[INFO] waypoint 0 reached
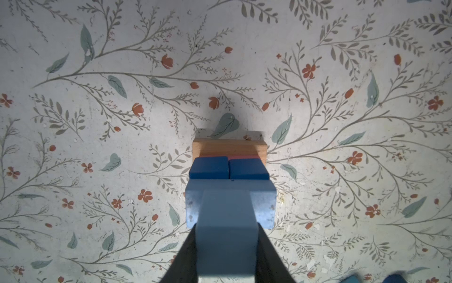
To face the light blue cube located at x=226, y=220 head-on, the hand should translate zero centimetres to the right and two centimetres up.
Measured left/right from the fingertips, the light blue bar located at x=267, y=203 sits three centimetres to the right.
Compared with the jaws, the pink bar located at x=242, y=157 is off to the right.
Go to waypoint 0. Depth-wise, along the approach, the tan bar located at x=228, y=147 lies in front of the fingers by eight centimetres.
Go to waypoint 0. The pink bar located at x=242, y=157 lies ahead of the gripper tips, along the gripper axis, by seven centimetres.
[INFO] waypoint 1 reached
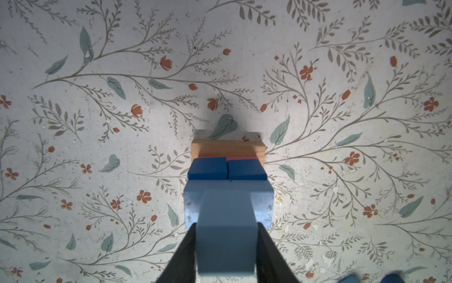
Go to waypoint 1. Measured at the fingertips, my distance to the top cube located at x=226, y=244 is two centimetres.
